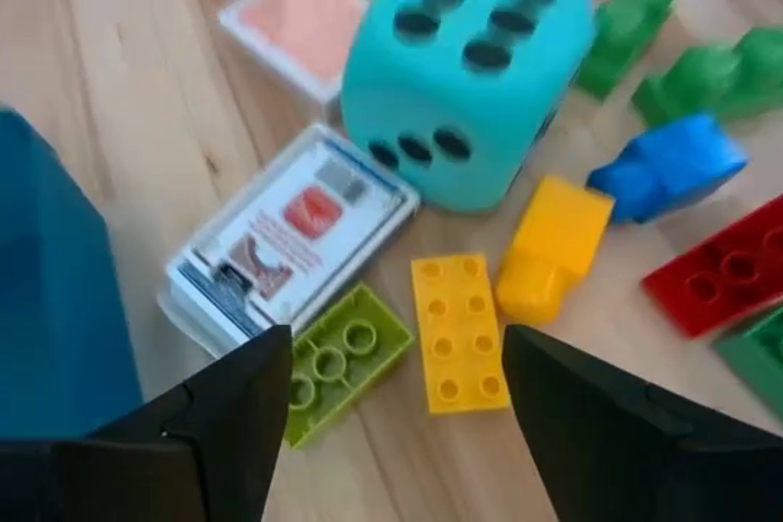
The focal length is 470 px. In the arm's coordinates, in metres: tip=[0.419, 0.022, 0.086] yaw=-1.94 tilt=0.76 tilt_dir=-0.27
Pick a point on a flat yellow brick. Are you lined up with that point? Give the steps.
Flat yellow brick: at (454, 326)
Going straight down, the gripper lands at: (409, 401)
Offset right in the picture ≈ 0.019 m
Offset up in the picture ≈ 0.026 m
Picture right, in the arm's axes = (cos(yaw), sin(yaw)) = (cos(-1.94), sin(-1.94)) = (-0.361, -0.933)
Picture up, in the arm's axes = (-sin(yaw), cos(yaw)) = (0.933, -0.361)
Move = offset right × picture right + offset up × picture up = 0.019 × (-0.361, -0.933) + 0.026 × (0.933, -0.361) = (0.017, -0.027) m
Target = tip + move = (0.419, 0.022) + (0.017, -0.027) = (0.436, -0.005) m
Distance to move = √(0.017² + (-0.027)²) = 0.032 m
Lined up (within 0.02 m)? 0.032 ≥ 0.02, so no
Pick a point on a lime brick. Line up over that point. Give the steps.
Lime brick: at (347, 357)
Going straight down, the gripper lands at: (409, 401)
Offset right in the picture ≈ -0.024 m
Offset up in the picture ≈ 0.014 m
Picture right, in the arm's axes = (cos(yaw), sin(yaw)) = (cos(-1.94), sin(-1.94)) = (-0.361, -0.933)
Picture up, in the arm's axes = (-sin(yaw), cos(yaw)) = (0.933, -0.361)
Move = offset right × picture right + offset up × picture up = -0.024 × (-0.361, -0.933) + 0.014 × (0.933, -0.361) = (0.022, 0.017) m
Target = tip + move = (0.419, 0.022) + (0.022, 0.017) = (0.441, 0.039) m
Distance to move = √(0.022² + 0.017²) = 0.028 m
Lined up to begin with (within 0.02 m)? 0.028 ≥ 0.02, so no
